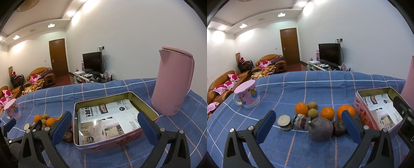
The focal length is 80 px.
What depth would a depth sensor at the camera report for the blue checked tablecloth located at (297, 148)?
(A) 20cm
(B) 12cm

(B) 12cm

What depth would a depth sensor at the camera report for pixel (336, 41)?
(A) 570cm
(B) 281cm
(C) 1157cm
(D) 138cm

(D) 138cm

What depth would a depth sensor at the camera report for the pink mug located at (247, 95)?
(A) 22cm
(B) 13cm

(A) 22cm

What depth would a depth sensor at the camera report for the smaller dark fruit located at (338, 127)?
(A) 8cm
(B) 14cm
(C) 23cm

(B) 14cm

